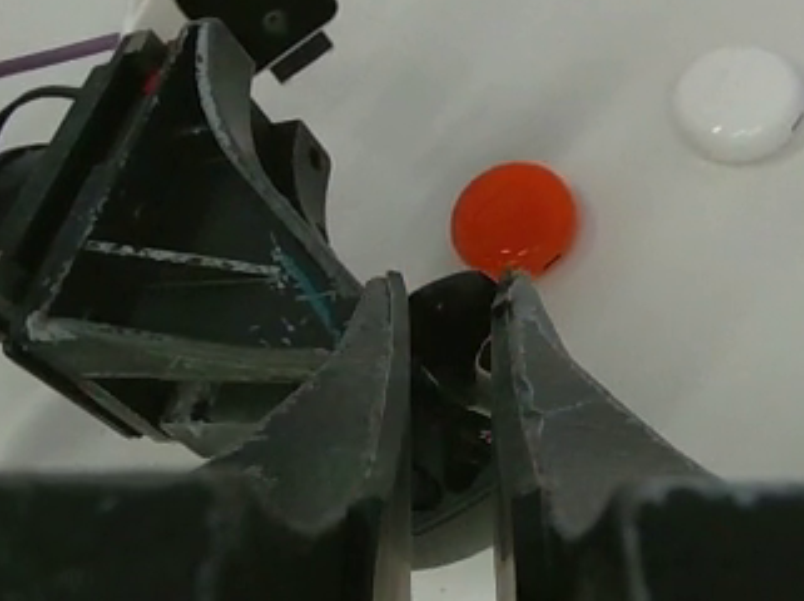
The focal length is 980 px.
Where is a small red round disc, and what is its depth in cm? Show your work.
Location: (512, 219)
Edge pixels: (452, 220), (577, 220)
Size in pixels = 577 - 452 = 125 px
Physical size ~ 4.8 cm
Depth = focal length * physical size / size in pixels = 980 * 4.8 / 125 = 37.6 cm
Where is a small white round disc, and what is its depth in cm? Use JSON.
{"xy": [740, 98], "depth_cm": 35.9}
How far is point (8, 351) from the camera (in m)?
0.221
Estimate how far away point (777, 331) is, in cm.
32.7
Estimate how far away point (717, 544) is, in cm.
3.4
